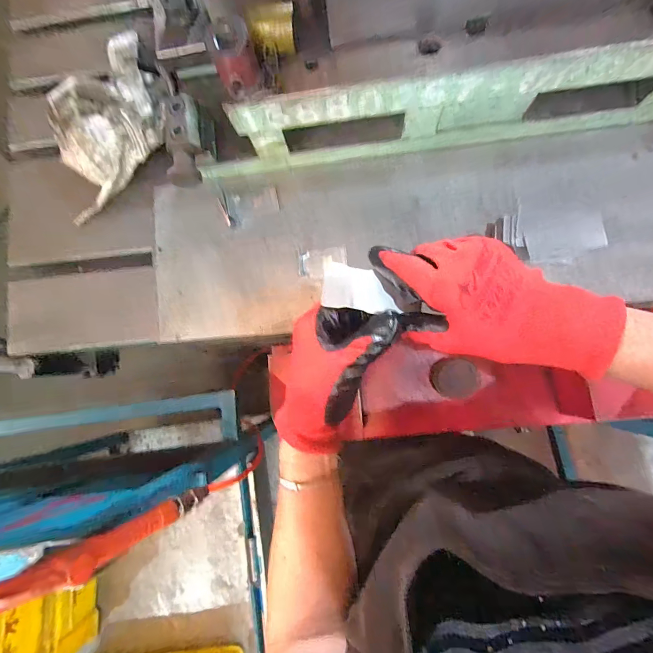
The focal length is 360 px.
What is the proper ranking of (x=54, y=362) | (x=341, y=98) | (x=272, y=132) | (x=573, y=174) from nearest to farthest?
(x=341, y=98) < (x=272, y=132) < (x=573, y=174) < (x=54, y=362)

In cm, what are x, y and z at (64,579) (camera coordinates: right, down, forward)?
(-18.2, 17.6, 25.1)

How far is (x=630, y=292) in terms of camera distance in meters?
0.441

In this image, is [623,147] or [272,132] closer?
[272,132]

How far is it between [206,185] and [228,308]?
16.5cm

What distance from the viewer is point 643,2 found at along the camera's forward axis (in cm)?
32.2

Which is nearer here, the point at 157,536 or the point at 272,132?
the point at 272,132

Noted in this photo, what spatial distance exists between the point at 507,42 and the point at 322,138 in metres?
0.213

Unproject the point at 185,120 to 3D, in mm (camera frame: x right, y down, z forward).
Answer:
(-162, -237, 416)

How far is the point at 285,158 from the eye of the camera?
1.517 feet

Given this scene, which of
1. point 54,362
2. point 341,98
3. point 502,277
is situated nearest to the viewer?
point 502,277

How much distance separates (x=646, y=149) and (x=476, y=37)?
282 millimetres

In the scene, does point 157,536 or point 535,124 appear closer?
point 535,124

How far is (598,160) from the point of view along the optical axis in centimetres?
45.7

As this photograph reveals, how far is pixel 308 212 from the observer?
47.2 centimetres

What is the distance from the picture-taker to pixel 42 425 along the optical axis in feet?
3.384

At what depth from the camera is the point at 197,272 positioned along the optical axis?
0.486 m

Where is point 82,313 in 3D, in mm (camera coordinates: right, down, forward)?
(-443, -23, 656)

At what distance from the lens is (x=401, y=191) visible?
0.463 metres

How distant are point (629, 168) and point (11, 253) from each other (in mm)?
835

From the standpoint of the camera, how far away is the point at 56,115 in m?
0.469

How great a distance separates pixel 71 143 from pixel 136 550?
2.235 ft

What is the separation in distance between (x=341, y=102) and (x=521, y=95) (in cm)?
19.3
